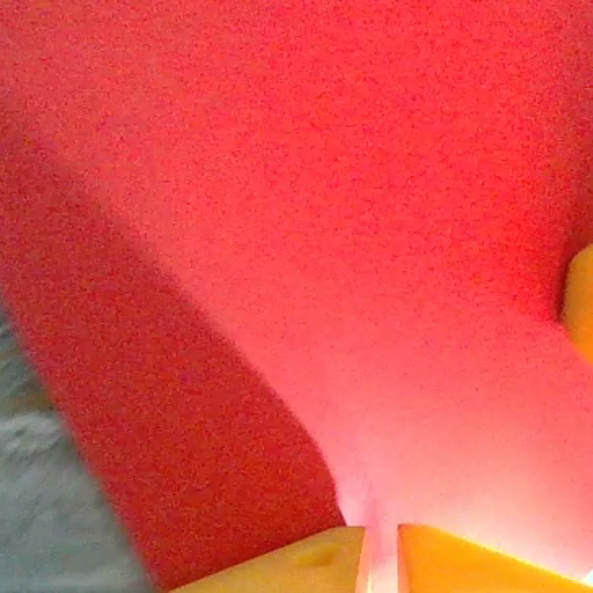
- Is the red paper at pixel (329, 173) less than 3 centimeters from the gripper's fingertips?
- no
